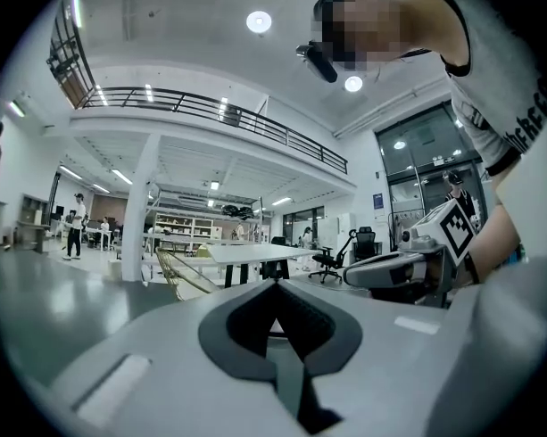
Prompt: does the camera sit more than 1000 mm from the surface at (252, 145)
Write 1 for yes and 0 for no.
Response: 1

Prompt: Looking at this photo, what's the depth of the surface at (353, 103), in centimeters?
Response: 327.8

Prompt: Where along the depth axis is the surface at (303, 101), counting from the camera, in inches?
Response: 128.1

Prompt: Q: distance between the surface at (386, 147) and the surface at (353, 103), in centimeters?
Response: 183.5

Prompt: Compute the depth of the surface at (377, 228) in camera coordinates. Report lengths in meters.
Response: 3.155

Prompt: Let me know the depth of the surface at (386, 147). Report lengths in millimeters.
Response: 3197

